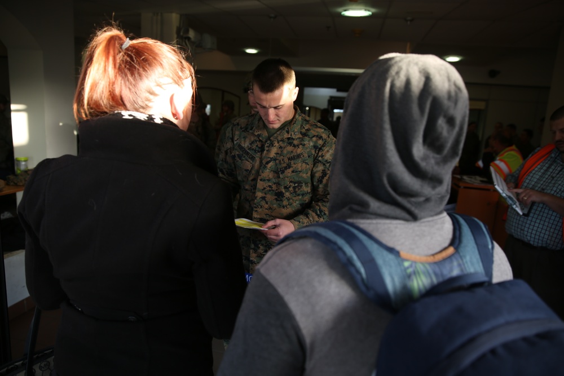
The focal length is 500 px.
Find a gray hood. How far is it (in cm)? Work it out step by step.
Location: (399, 139)
Opposite edges: (367, 218), (432, 56)
Apparent size = √((432 − 367)² + (218 − 56)²) = 175 px
Actual size ≈ 33.4 cm
Depth = focal length × actual size / apparent size = 500 × 33.4 / 175 = 95.4 cm
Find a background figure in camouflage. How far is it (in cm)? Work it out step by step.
Location: (274, 162)
Opposite edges: (252, 271), (278, 58)
Apparent size = √((278 − 252)² + (271 − 58)²) = 215 px
Actual size ≈ 92.5 cm
Depth = focal length × actual size / apparent size = 500 × 92.5 / 215 = 215.1 cm
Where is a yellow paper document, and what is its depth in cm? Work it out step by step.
Location: (249, 224)
Opposite edges: (235, 221), (268, 229)
Apparent size = √((268 − 235)² + (229 − 221)²) = 34 px
Actual size ≈ 12.3 cm
Depth = focal length × actual size / apparent size = 500 × 12.3 / 34 = 180.9 cm
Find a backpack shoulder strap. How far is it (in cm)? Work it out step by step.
Location: (351, 254)
Opposite edges: (319, 222), (390, 297)
Apparent size = √((390 − 319)² + (297 − 222)²) = 103 px
Actual size ≈ 18.5 cm
Depth = focal length × actual size / apparent size = 500 × 18.5 / 103 = 89.8 cm
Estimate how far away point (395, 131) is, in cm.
93.6
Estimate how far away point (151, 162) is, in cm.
120.7
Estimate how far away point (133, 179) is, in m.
1.193
